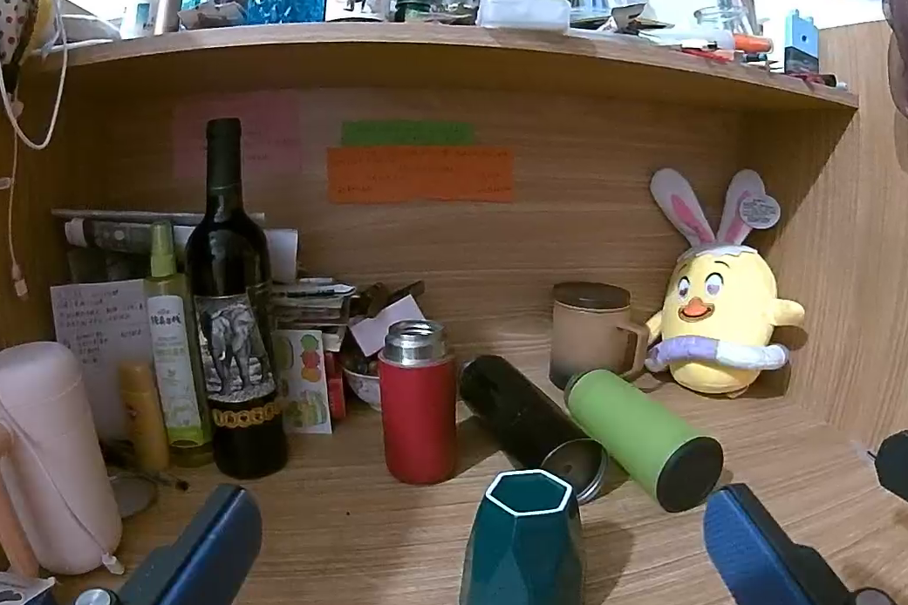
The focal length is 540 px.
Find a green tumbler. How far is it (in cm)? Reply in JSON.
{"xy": [660, 452], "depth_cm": 38.1}
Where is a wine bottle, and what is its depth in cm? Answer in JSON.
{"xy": [229, 259], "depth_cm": 37.0}
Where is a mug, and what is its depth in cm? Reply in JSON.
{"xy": [593, 329], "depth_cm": 57.1}
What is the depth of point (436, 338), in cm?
40.9
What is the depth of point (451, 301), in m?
0.622
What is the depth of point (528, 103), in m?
0.569
